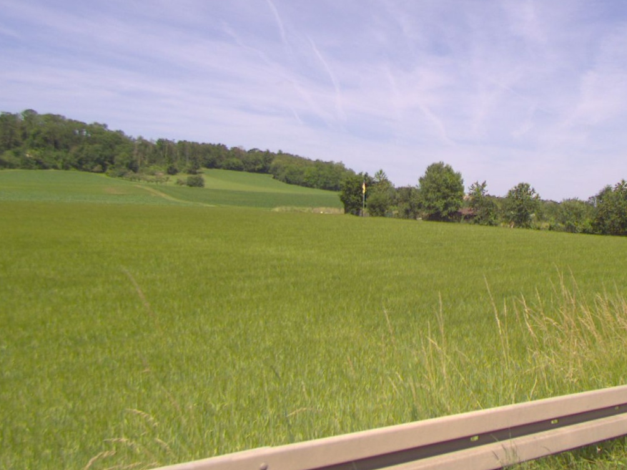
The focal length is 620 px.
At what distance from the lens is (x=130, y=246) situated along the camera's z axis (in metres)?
32.1

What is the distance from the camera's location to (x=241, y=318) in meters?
15.1

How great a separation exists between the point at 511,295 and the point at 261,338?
9250mm

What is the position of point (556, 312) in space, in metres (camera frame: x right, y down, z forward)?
(6.54, 2.02, 15.96)

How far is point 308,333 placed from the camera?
45.0 ft

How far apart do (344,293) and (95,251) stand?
1495 centimetres

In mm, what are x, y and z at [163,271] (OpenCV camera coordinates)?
(-5249, 1259, 23519)

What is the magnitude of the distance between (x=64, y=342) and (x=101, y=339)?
671mm

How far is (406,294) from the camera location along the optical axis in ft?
61.3

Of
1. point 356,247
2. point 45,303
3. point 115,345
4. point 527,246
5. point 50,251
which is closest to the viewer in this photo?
point 115,345

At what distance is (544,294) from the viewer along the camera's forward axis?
63.0ft

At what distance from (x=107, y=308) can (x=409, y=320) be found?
287 inches

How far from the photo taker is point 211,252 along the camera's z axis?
99.5ft

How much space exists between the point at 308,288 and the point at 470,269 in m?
9.30

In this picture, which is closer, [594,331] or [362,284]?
[594,331]

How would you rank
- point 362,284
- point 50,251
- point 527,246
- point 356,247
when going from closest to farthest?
point 362,284 → point 50,251 → point 356,247 → point 527,246

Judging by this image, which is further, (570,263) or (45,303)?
(570,263)

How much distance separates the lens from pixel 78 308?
16.0 meters

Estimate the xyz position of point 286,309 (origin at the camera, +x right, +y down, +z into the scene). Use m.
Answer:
(-0.63, 1.80, 15.95)

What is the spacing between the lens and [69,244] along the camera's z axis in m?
31.6

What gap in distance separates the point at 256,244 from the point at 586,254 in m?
19.8

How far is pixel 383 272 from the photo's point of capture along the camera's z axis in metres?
24.5

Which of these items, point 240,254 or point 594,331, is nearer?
point 594,331
